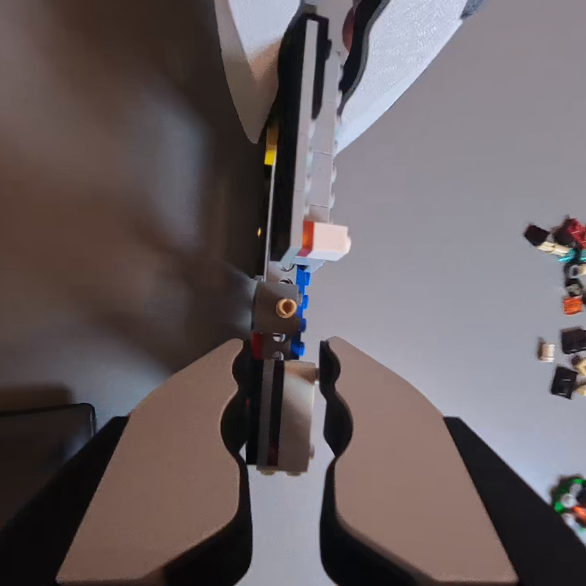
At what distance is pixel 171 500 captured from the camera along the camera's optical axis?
6.9 centimetres

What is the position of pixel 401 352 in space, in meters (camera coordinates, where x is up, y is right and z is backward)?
(-0.032, 0.054, -0.210)

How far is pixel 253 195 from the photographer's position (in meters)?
0.196

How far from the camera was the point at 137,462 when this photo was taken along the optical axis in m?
0.077

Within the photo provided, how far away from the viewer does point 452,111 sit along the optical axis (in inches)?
9.02

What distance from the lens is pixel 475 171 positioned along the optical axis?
9.08 inches

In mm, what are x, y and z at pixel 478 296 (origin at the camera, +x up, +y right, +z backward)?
(-5, 97, -226)

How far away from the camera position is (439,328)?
0.714 ft

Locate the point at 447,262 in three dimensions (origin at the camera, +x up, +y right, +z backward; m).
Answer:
(0.012, 0.078, -0.222)

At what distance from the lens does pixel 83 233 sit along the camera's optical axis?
175 millimetres

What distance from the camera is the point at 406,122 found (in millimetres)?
221

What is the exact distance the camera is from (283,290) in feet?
0.446

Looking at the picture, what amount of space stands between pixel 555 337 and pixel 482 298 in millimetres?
53
